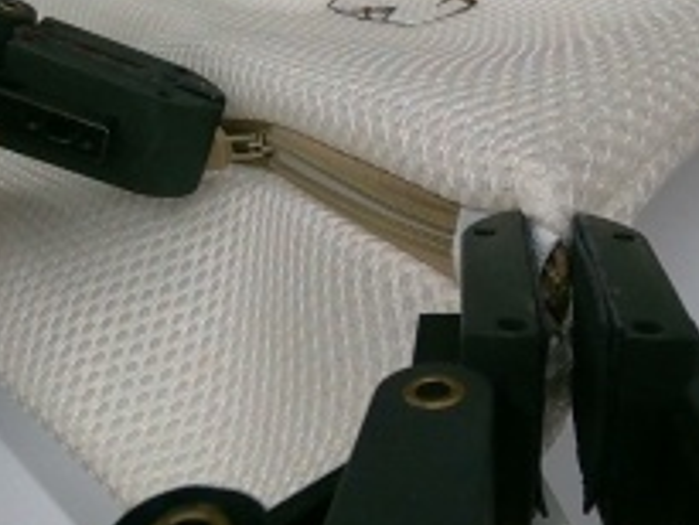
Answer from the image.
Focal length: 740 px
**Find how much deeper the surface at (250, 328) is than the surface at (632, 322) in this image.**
About 75 millimetres.

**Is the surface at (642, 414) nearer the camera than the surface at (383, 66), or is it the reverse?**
The surface at (642, 414).

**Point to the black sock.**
I'd need a view that shows the black sock, and this one doesn't.

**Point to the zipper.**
(356, 189)

